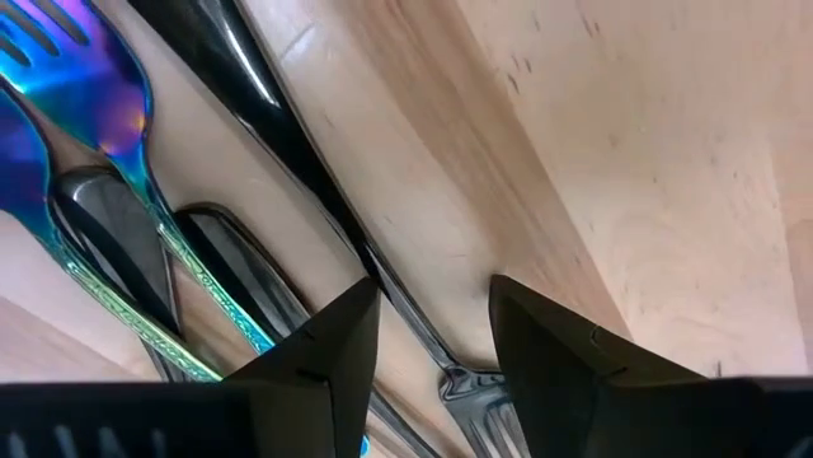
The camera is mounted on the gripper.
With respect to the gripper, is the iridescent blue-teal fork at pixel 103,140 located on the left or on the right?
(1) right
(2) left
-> (2) left
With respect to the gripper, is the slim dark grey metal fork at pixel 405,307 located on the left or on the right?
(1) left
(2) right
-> (1) left
